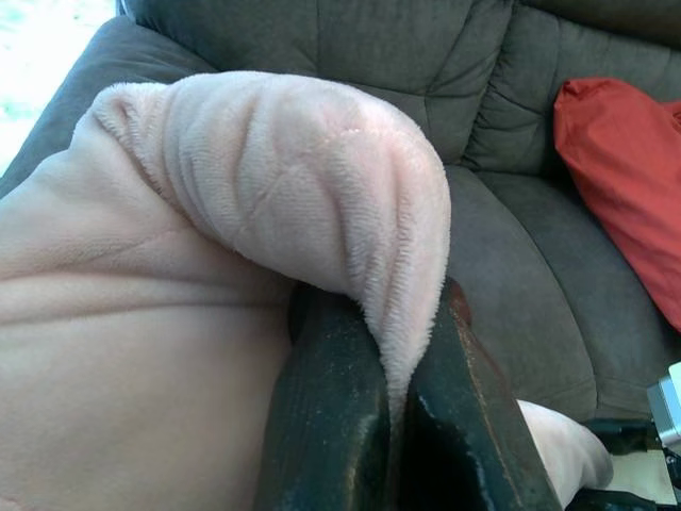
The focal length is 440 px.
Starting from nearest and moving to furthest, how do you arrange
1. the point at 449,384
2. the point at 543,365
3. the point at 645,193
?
the point at 449,384 → the point at 543,365 → the point at 645,193

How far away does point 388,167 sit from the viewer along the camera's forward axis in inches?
2.47

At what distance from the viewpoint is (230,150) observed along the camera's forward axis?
0.074 meters

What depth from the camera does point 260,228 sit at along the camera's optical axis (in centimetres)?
7.3

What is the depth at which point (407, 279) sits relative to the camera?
0.200ft

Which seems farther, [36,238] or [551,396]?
[551,396]

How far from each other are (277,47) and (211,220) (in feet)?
2.150

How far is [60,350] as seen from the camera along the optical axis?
0.085 meters

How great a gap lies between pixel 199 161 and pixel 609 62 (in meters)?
1.074

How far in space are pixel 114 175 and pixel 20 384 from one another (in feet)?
0.148

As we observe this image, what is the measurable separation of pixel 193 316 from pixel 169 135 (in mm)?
39

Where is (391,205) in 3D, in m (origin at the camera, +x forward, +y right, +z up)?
(0.061, 0.007, 0.006)

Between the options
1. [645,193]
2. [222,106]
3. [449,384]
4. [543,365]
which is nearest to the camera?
[449,384]

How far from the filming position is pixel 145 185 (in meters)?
0.093

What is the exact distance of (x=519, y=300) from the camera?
613 millimetres

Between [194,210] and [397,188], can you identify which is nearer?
[397,188]

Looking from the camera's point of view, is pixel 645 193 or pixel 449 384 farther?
pixel 645 193

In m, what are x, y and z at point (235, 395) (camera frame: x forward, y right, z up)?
(0.089, -0.023, -0.030)

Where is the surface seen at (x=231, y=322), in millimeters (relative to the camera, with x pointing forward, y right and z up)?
(97, -26, -16)

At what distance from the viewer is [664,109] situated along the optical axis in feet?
3.086

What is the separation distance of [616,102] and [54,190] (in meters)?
1.049

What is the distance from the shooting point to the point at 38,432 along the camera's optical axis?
0.253 ft

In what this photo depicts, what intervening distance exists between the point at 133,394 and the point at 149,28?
2.300ft
